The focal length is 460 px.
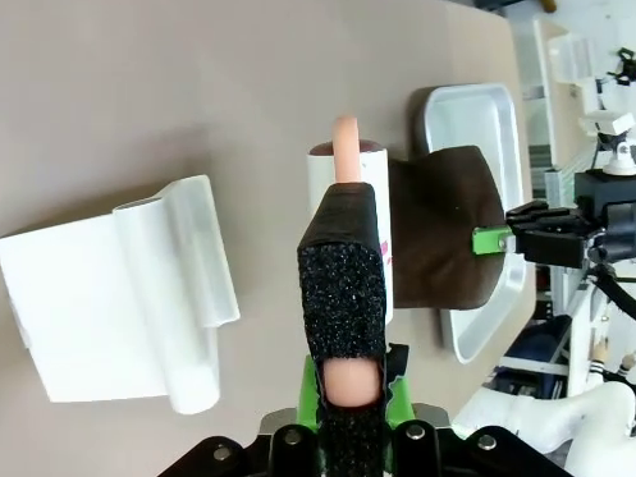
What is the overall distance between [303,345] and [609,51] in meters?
3.46

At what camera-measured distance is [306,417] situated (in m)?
0.11

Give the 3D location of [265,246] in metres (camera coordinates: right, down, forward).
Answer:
(-0.041, 0.006, 0.363)

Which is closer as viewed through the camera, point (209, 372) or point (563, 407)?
point (209, 372)

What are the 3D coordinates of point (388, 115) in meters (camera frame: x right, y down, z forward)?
(0.074, -0.130, 0.476)

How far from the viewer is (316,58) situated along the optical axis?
39.4 cm

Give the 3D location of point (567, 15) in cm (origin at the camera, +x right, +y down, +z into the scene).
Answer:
(186.9, -165.6, 284.5)

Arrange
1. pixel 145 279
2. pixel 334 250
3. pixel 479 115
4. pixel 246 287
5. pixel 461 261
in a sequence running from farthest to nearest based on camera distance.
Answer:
pixel 479 115 → pixel 461 261 → pixel 246 287 → pixel 145 279 → pixel 334 250

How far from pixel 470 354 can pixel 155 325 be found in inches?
19.45

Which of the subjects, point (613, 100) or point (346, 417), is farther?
point (613, 100)

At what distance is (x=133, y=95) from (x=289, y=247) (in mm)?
175

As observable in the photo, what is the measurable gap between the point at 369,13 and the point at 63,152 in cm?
34.5

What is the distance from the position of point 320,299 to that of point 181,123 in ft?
0.79

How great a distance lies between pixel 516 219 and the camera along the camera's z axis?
0.41 metres

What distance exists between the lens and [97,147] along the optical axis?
0.849 ft

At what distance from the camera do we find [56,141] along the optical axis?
239 millimetres

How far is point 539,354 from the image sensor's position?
2.03 meters

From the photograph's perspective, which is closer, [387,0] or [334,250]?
[334,250]

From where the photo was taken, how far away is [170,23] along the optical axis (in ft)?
0.94

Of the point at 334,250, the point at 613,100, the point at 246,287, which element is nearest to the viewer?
the point at 334,250

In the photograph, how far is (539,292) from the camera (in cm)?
187.1

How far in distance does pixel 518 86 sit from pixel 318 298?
83.7 centimetres

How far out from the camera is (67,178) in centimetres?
24.6
